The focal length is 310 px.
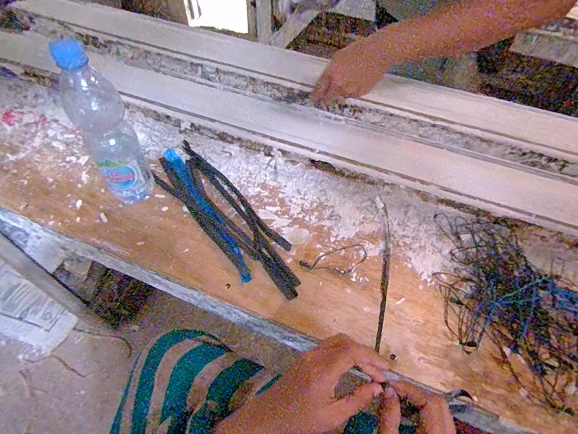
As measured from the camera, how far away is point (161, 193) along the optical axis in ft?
1.692

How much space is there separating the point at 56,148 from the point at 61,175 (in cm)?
8.3

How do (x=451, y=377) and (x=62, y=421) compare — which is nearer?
(x=451, y=377)

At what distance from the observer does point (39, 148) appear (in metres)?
0.573

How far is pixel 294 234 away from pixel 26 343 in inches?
49.52

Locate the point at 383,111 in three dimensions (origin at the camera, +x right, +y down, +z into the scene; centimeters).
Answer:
(19.4, -21.6, 63.3)

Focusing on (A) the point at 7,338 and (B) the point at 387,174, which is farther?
(A) the point at 7,338

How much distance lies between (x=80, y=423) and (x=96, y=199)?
0.940 metres

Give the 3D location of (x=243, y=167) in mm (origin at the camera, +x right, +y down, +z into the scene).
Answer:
(-84, -92, 572)

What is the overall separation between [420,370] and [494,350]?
104mm

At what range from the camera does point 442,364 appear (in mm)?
386

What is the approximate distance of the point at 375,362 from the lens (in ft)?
1.260

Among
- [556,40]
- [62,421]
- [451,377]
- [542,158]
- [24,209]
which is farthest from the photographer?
[556,40]

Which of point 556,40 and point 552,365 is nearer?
point 552,365

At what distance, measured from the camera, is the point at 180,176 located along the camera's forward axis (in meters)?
0.539

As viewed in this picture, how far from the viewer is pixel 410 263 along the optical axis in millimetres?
467

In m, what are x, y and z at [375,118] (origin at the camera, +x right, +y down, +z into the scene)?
(0.180, -0.206, 0.644)

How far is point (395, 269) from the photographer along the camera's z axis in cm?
45.8

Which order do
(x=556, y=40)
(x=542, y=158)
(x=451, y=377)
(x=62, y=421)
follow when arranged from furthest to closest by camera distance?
1. (x=556, y=40)
2. (x=62, y=421)
3. (x=542, y=158)
4. (x=451, y=377)

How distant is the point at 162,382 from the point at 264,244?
226 mm

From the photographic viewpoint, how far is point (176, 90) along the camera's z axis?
676 millimetres

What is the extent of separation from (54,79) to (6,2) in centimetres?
29.4

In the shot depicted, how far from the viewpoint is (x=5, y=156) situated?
558 mm
